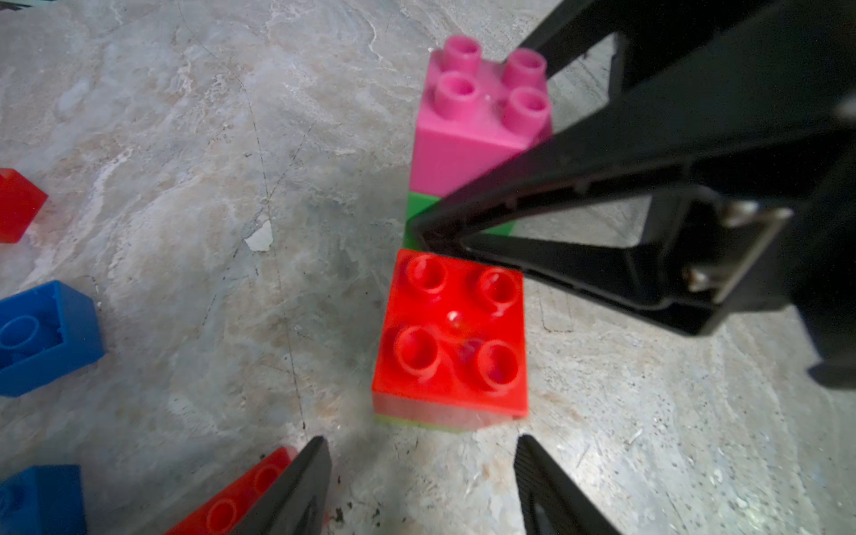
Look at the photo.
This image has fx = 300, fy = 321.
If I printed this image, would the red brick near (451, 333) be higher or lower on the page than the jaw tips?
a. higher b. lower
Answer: a
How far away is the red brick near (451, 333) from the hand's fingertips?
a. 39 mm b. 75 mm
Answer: a
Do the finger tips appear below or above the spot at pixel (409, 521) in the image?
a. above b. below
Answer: a
